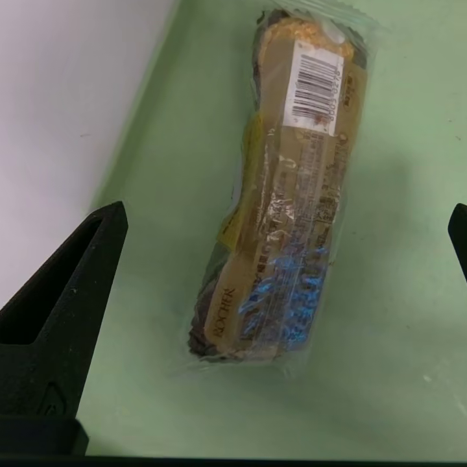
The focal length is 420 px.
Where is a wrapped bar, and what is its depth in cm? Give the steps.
Pixel: (285, 195)
Edge pixels: (241, 174), (341, 196)
Apparent span = √((341 - 241)² + (196 - 174)²) = 102 px
True span ≈ 3.2 cm
Depth = focal length × true span / apparent span = 420 × 3.2 / 102 = 13.2 cm
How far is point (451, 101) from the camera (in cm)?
15.3
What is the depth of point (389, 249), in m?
0.16
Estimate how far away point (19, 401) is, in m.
0.06
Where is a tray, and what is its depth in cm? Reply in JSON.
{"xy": [429, 403], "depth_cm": 16.0}
